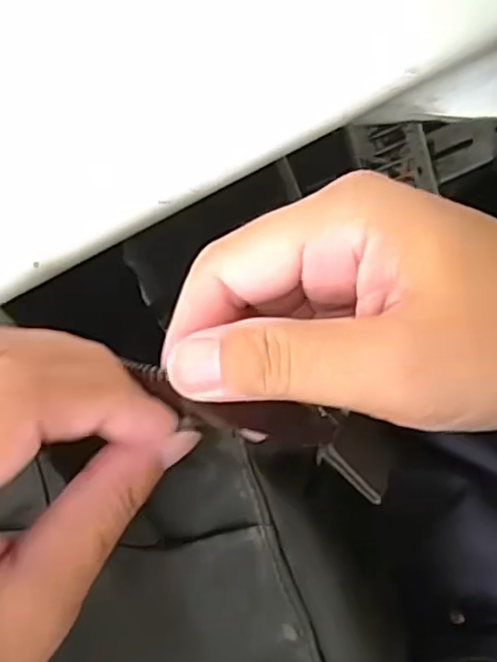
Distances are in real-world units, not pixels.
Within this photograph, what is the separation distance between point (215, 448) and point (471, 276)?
99 mm

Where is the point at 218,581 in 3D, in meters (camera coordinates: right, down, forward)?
(-0.010, 0.085, 0.217)

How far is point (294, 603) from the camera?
0.703 ft

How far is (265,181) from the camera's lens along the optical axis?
94.0 cm

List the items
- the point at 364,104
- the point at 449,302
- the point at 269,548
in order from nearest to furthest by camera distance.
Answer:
the point at 449,302 → the point at 269,548 → the point at 364,104

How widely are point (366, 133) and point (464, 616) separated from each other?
0.731 m

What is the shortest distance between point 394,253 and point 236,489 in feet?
0.310

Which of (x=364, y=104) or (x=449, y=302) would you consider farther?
(x=364, y=104)

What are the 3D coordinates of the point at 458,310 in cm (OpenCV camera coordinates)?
(5.2, -0.5, 15.9)

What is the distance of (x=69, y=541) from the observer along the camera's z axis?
0.565 ft

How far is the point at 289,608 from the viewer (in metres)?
0.215

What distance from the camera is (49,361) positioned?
161 mm

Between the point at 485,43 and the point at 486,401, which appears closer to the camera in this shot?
the point at 486,401

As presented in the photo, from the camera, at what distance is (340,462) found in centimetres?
21.3

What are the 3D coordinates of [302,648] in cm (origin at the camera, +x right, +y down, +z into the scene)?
(1.9, 10.9, 21.7)

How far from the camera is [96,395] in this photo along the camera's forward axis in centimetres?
16.7

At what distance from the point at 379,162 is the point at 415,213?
821 mm

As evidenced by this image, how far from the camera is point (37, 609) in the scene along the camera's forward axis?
164 mm

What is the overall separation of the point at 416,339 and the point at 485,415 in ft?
0.093

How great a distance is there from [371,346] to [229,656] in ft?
0.435

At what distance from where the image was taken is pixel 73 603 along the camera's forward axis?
173 mm

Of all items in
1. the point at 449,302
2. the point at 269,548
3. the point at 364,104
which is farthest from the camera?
the point at 364,104

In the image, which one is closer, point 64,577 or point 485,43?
point 64,577
